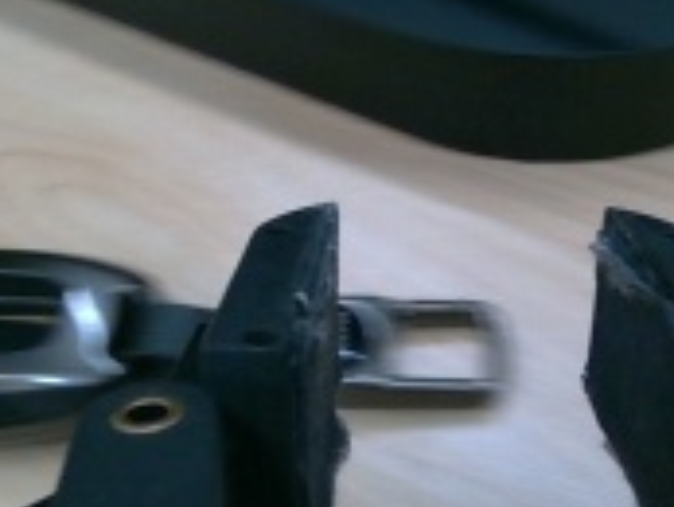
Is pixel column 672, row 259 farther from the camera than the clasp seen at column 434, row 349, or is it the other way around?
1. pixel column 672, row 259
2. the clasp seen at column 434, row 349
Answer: 2
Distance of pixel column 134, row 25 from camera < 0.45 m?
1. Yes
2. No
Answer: 1
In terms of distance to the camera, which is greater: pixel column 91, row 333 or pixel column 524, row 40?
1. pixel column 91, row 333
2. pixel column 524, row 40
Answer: 2
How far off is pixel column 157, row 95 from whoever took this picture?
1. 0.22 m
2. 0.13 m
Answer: 1
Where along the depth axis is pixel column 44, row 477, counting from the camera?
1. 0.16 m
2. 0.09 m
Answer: 1
